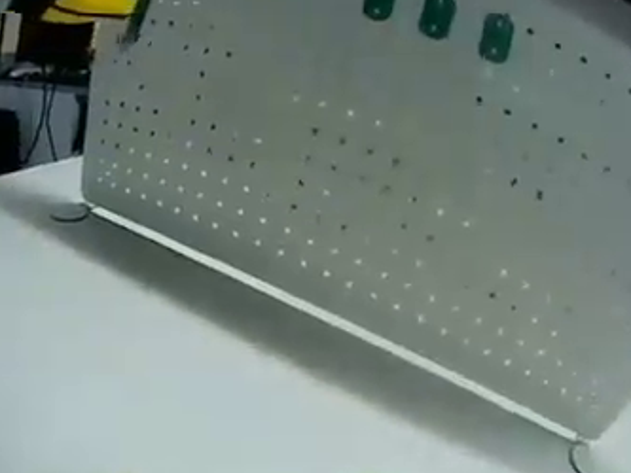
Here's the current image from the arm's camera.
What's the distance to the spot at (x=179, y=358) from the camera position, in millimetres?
293 mm
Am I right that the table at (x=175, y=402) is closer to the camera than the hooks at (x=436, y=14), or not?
yes
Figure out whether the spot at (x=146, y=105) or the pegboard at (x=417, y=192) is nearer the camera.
the pegboard at (x=417, y=192)
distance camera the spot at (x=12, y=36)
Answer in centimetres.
355.9 cm
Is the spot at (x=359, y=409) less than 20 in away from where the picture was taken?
yes
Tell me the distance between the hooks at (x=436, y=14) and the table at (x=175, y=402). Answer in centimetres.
37.1 cm
